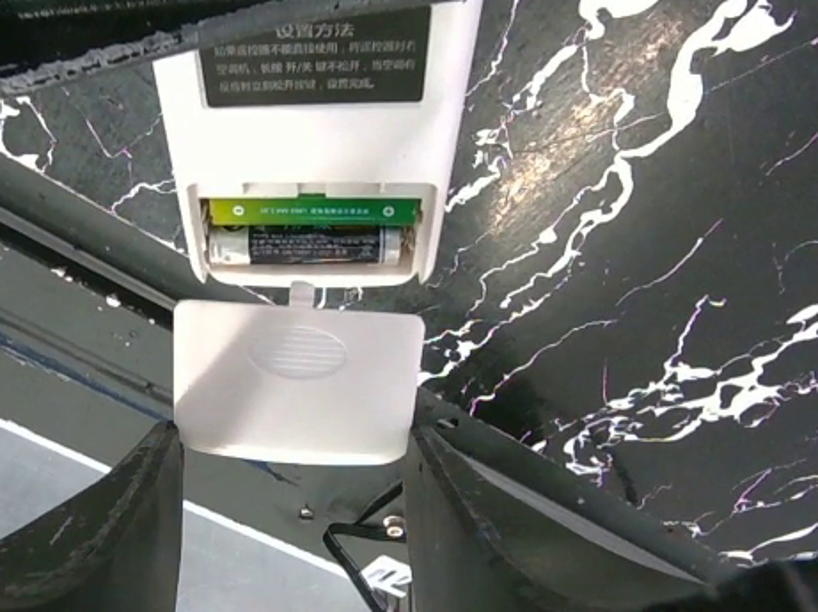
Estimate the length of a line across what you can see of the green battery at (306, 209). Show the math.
Actual size ≈ 4.3 cm
Opposite edges: (208, 209), (417, 211)
Size in the image = √((417 - 208)² + (211 - 209)²) = 209 px
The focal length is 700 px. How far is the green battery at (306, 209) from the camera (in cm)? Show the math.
Depth = focal length · actual size / size in the image = 700 · 4.3 / 209 = 14.4 cm
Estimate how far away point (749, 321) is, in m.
0.313
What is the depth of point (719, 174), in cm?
26.7
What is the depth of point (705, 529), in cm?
41.9
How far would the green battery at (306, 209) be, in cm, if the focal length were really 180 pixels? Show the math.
Depth = focal length · actual size / size in the image = 180 · 4.3 / 209 = 3.7 cm
